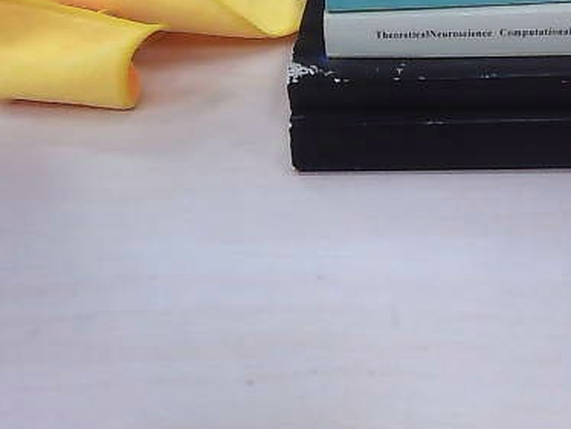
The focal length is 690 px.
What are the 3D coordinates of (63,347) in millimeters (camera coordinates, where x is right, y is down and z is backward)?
(-87, 53, -287)

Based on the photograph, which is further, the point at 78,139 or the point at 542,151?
the point at 78,139

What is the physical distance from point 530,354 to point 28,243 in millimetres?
235

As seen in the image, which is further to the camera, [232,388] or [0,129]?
[0,129]

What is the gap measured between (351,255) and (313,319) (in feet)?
0.139

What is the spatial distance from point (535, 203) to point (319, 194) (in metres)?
0.107

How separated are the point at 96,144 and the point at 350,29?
162mm

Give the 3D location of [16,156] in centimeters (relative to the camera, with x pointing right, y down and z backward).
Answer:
(-15.0, -3.2, -41.6)

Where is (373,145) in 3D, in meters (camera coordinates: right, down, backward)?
(0.045, -0.036, -0.357)

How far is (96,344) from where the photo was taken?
28.6cm

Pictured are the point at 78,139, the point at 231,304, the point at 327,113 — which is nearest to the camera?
the point at 231,304

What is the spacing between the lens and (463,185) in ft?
1.135

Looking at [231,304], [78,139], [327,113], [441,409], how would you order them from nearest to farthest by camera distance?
[441,409], [231,304], [327,113], [78,139]

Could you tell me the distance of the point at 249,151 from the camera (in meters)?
0.395

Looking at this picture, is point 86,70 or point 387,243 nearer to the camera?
point 387,243

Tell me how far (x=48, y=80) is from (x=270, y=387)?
274 mm

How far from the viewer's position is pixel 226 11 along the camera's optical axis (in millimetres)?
490

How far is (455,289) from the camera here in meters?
0.285

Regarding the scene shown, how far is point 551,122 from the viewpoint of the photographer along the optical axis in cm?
33.6

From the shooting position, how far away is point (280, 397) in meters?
0.252

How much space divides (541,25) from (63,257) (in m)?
0.256

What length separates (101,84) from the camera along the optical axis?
43.8 centimetres

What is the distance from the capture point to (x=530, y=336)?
0.259m
